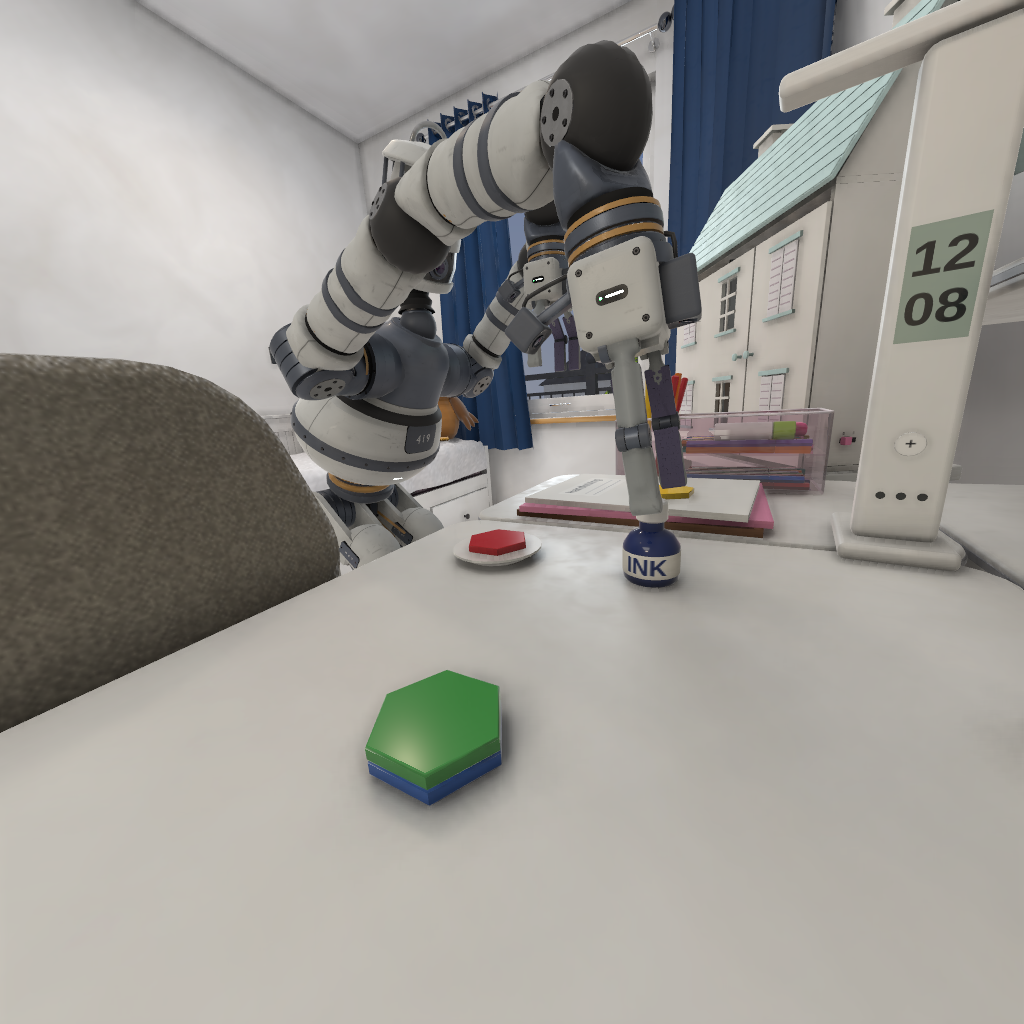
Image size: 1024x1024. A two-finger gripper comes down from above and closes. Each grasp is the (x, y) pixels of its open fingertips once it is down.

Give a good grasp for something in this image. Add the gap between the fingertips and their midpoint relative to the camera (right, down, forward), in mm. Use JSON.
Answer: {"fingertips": [[341, 760], [528, 712]], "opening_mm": 79, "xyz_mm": [-31, 95, 173]}

